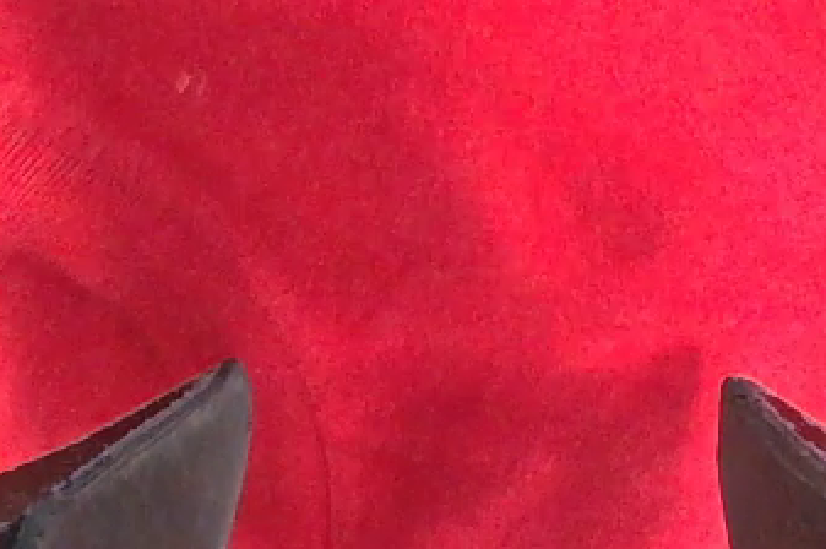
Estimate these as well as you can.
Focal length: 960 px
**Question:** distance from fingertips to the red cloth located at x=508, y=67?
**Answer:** 5.0 cm

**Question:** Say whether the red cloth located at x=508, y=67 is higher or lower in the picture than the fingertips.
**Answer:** higher

